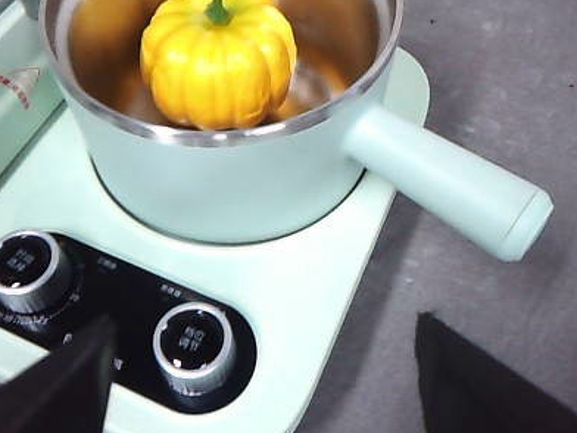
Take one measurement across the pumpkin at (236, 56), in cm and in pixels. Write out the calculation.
Real span ≈ 8.0 cm
Endpoints: (140, 56), (298, 56)
Apparent span = 298 - 140 = 158 px
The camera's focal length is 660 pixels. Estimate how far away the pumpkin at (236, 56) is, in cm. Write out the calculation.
Distance = focal length × real span / apparent span = 660 × 8.0 / 158 = 33.4 cm
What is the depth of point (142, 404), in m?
0.274
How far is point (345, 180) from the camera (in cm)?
31.1
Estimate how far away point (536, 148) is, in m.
0.415
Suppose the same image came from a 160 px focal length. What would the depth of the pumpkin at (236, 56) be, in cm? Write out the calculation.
Distance = focal length × real span / apparent span = 160 × 8.0 / 158 = 8.1 cm
